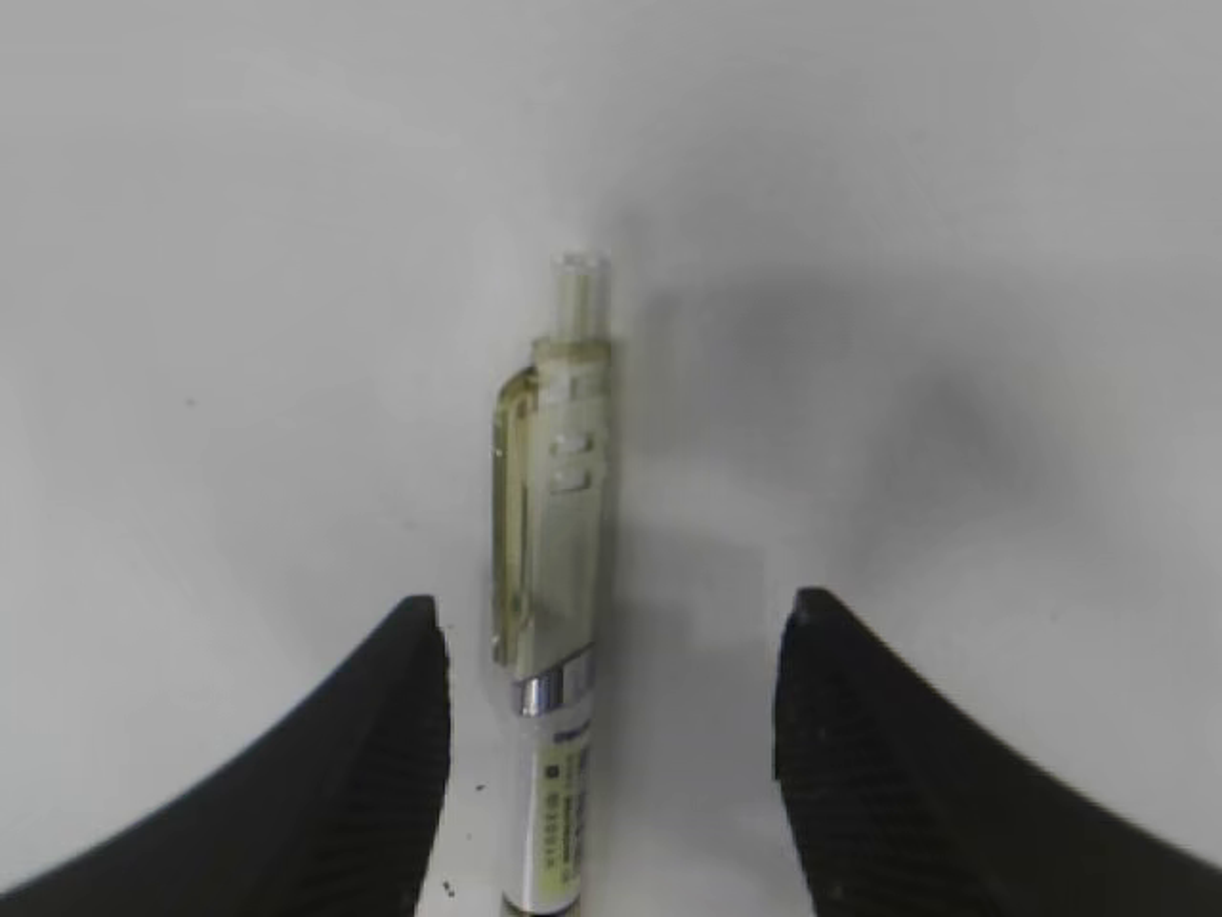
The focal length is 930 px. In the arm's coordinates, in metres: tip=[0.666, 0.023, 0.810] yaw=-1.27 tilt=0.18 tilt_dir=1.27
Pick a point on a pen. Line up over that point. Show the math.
Pen: pixel (552, 629)
Going straight down, the gripper lands at: (618, 565)
Gap right in the picture ≈ -0.008 m
Gap up in the picture ≈ -0.006 m
Picture right, in the arm's axes = (cos(yaw), sin(yaw)) = (cos(-1.27), sin(-1.27)) = (0.296, -0.955)
Picture up, in the arm's axes = (-sin(yaw), cos(yaw)) = (0.955, 0.296)
Move = gap right · picture right + gap up · picture up = -0.008 · (0.296, -0.955) + (-0.006) · (0.955, 0.296) = (-0.008, 0.006) m
Target = tip + move = (0.666, 0.023) + (-0.008, 0.006) = (0.658, 0.029) m
Distance to move = √((-0.008)² + 0.006²) = 0.010 m
Lined up before the move (within 0.02 m)? 0.010 < 0.02, so yes
